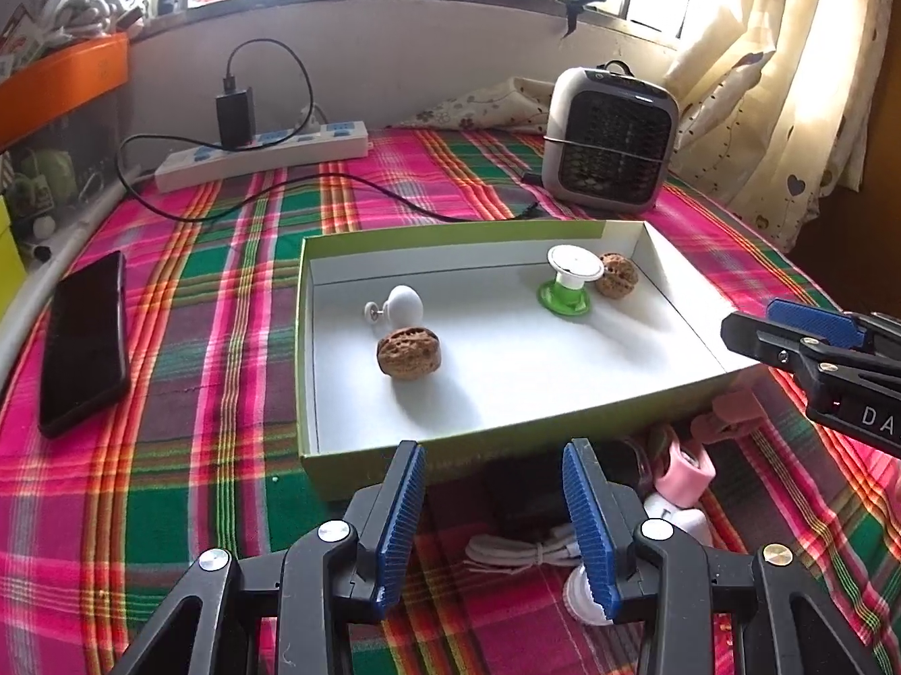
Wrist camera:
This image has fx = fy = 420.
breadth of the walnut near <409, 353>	2.8 centimetres
